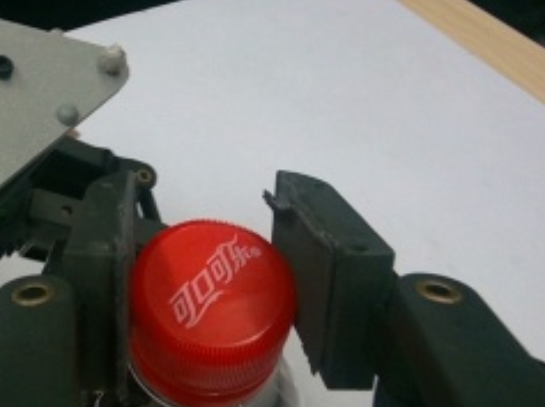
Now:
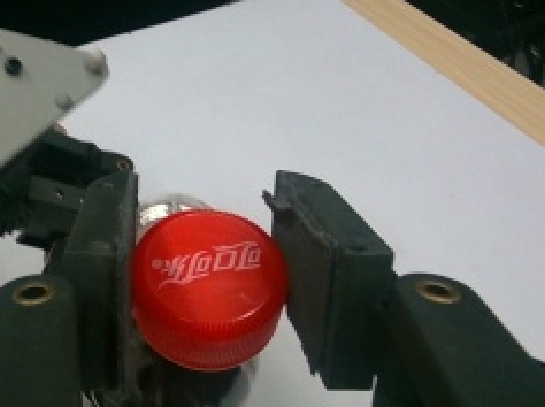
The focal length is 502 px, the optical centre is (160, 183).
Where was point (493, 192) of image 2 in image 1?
[533, 182]
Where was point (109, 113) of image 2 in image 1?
[123, 96]
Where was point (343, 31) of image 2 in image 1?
[370, 10]
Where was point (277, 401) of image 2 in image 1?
[305, 405]
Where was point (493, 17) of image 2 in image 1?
[515, 0]
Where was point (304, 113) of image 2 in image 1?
[330, 97]
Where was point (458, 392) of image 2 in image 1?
on the gripper
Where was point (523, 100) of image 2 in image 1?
out of view
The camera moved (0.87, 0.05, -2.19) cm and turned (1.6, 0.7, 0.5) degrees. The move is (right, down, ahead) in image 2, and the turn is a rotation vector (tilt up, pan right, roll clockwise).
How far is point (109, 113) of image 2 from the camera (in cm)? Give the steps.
Match in image 1: (123, 96)
Lens distortion: small
With the camera's turn undone = (123, 96) rotated by (-1.6, -0.7, -0.5) degrees = (116, 111)
Disparity in x = 116 - 109 = 7 px, too small to triangulate
Depth by eye ≈ 45.2 cm
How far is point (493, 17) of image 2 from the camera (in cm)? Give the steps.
Match in image 1: (515, 0)
Lens distortion: small
With the camera's turn undone = (515, 0) rotated by (-1.6, -0.7, -0.5) degrees = (501, 14)
Disparity in x = 501 - 493 = 8 px, too small to triangulate
Depth by eye ≈ 138.5 cm
